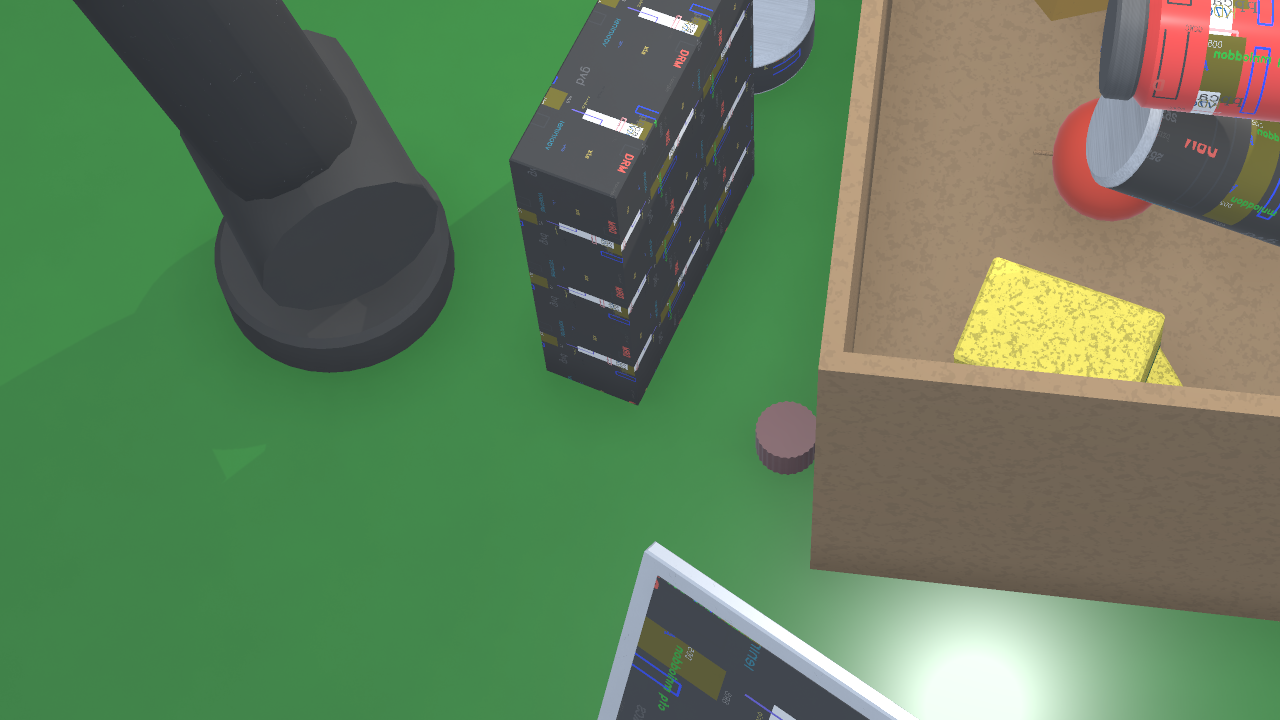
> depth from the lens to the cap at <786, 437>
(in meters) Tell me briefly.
Maybe 1.209 m.
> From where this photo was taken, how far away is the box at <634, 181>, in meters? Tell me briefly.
Roughly 1.077 m.
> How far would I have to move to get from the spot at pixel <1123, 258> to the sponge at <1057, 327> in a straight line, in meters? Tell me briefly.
Looks like 0.116 m.
